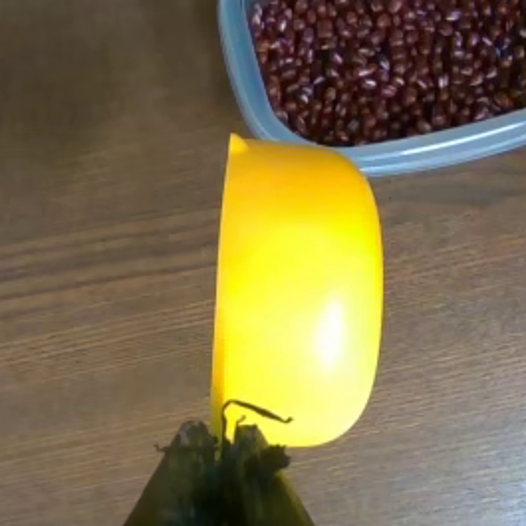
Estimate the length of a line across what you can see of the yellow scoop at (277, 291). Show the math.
Real span ≈ 2.7 cm
Edges: (217, 288), (381, 297)
Apparent span = √((381 - 217)² + (297 - 288)²) = 164 px
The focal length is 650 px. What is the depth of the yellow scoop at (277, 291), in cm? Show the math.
Depth = focal length × real span / apparent span = 650 × 2.7 / 164 = 10.7 cm
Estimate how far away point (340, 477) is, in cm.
29.9
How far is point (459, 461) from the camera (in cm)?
29.6
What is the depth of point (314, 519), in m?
0.297
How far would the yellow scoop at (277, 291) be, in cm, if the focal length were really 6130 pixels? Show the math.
Depth = focal length × real span / apparent span = 6130 × 2.7 / 164 = 100.9 cm
